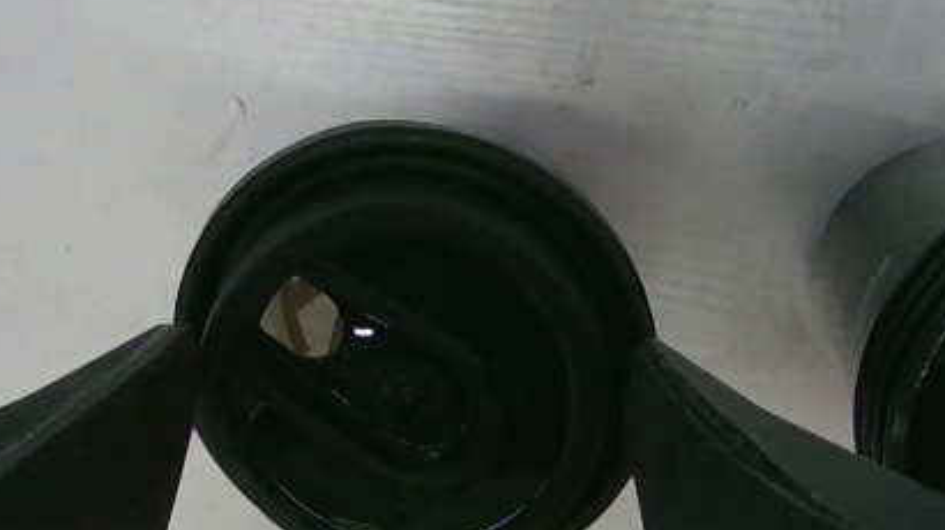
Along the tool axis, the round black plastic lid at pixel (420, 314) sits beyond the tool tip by 0.8 centimetres.
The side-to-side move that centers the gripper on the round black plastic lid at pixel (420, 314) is 0.2 centimetres to the right.
